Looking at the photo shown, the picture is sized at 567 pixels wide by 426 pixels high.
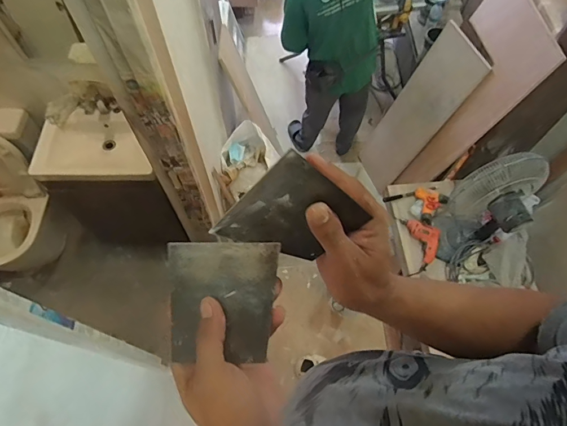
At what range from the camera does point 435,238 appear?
180.5cm

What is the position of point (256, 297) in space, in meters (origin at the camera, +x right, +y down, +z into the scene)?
(-0.022, 0.072, 0.328)

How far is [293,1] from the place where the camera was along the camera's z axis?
1.70 metres

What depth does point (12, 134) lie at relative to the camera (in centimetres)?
189.7

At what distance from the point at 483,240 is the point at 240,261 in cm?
176.8

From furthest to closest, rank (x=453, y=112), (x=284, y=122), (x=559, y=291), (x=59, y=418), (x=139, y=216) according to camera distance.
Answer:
1. (x=284, y=122)
2. (x=139, y=216)
3. (x=453, y=112)
4. (x=559, y=291)
5. (x=59, y=418)

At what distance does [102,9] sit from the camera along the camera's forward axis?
87.9 centimetres

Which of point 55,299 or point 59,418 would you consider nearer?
point 59,418

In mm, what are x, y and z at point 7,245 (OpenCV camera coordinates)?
(-1455, 171, 2070)

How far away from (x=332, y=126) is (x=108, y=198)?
5.254ft

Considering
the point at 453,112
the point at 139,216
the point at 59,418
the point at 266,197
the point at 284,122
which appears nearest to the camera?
the point at 266,197

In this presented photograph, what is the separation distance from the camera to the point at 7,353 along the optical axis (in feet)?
1.37

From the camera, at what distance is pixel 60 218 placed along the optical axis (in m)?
2.19

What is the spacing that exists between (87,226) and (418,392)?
2286mm

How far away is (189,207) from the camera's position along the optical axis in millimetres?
1678

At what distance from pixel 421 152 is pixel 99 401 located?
2.17 meters

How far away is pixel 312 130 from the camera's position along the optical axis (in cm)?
251.3

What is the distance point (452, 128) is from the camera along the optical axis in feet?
7.05

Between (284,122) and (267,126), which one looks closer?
(267,126)

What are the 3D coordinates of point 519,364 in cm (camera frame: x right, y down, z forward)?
(17.8, 11.4, 28.1)

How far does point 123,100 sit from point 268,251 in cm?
99.1

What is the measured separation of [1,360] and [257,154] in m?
1.55

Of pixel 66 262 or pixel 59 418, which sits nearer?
pixel 59 418
